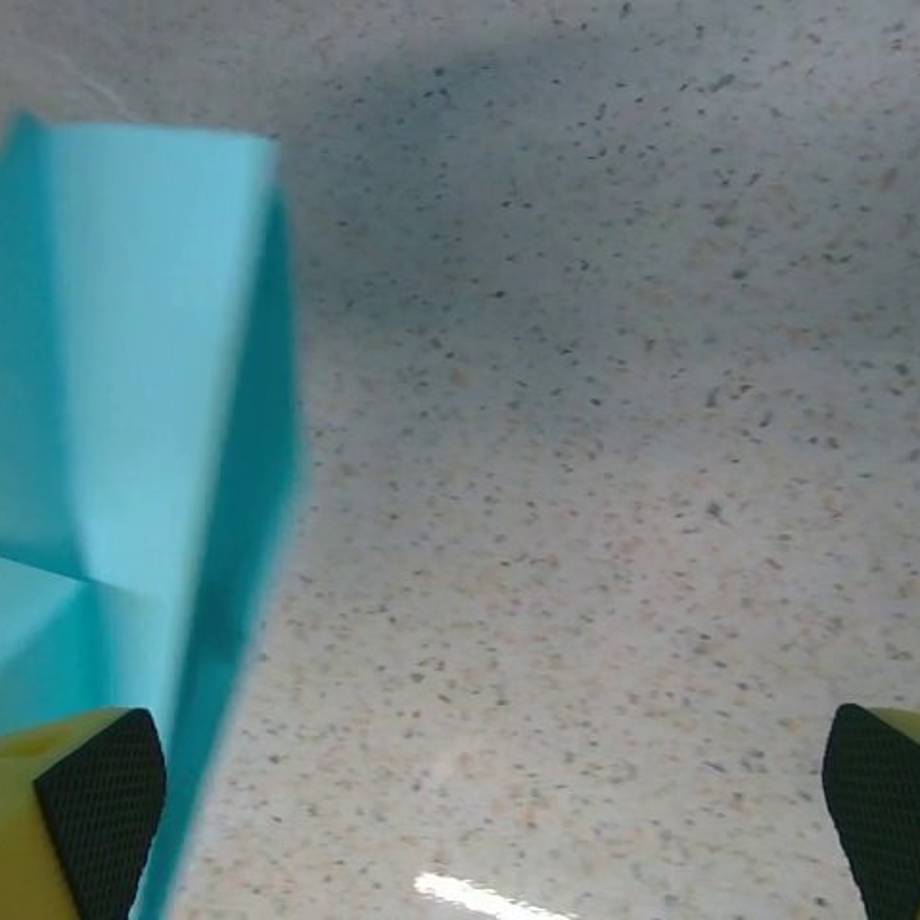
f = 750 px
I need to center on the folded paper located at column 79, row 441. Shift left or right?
left

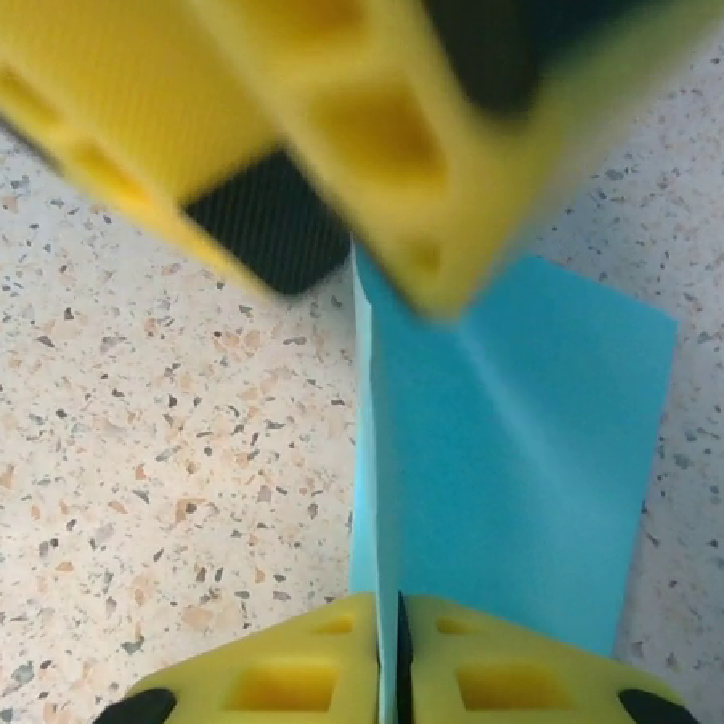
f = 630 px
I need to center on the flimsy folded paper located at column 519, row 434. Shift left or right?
right

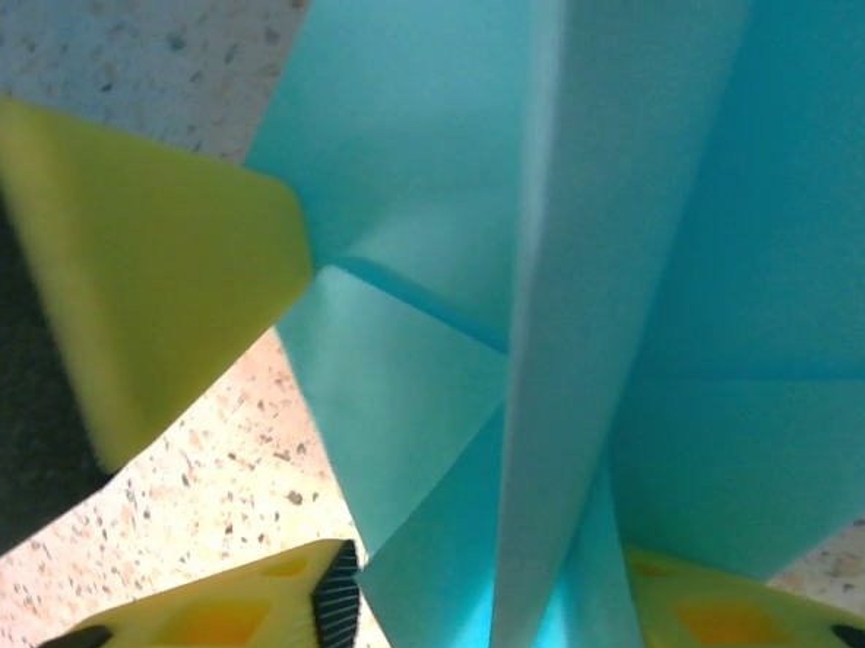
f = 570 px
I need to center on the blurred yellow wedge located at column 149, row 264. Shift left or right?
left

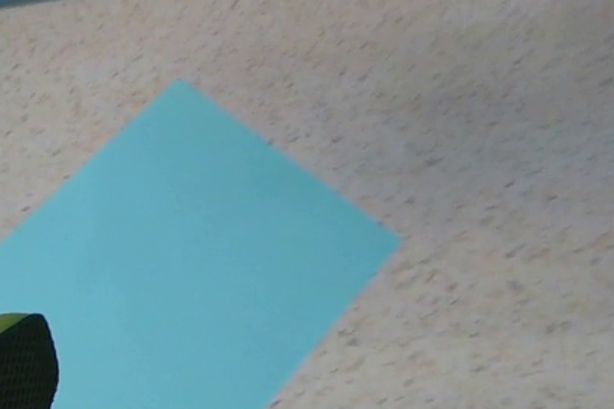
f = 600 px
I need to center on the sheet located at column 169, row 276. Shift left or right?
left

